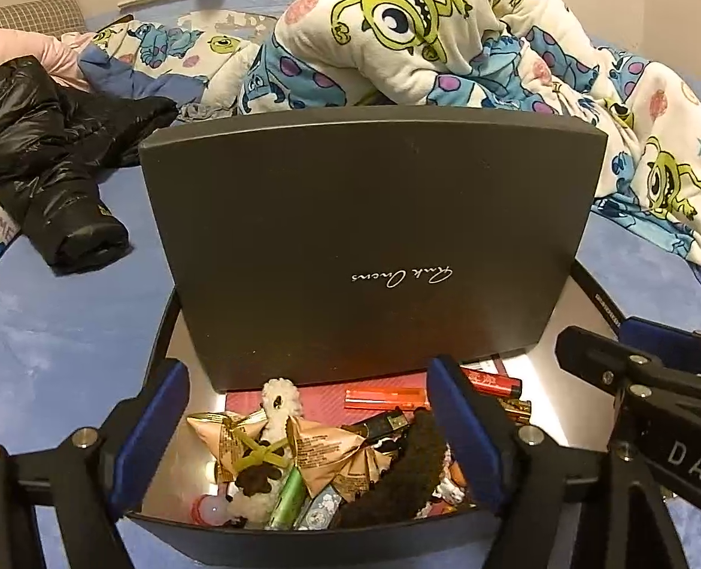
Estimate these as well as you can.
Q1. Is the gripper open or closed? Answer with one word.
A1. Open

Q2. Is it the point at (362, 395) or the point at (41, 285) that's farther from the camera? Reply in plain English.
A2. My answer is the point at (41, 285).

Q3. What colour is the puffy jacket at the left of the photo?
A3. The puffy jacket is black.

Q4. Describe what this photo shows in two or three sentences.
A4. A dark box with its lid raised sits on a bed, holding a jumble of small items such as shiny gold-coloured packets, a fluffy white object and pen-like sticks. Behind it are a rumpled blanket with cartoon characters and a puffy jacket. Parts of a mechanical gripper reach in from the bottom and right edges.

